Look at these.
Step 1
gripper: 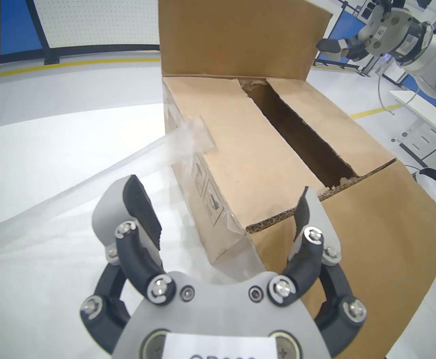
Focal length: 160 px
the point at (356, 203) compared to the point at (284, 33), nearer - The point at (356, 203).
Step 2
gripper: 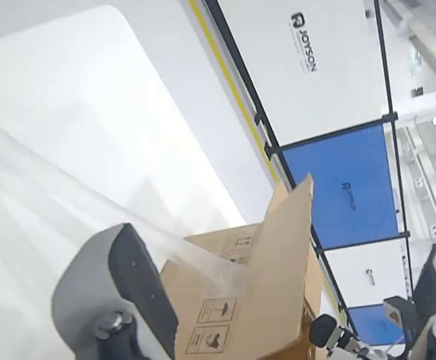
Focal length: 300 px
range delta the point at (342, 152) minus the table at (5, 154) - 236 centimeters.
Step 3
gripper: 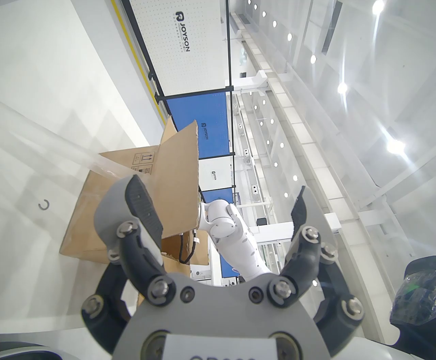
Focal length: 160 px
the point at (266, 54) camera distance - 674 centimeters.
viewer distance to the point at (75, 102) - 34 centimeters.
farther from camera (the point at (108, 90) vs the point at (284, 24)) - The point at (284, 24).
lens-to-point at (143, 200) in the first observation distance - 10 centimeters.
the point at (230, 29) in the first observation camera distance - 21 centimeters.
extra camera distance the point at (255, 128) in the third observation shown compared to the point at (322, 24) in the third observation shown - 350 centimeters.
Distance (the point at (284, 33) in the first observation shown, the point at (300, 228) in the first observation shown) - 31 centimeters.
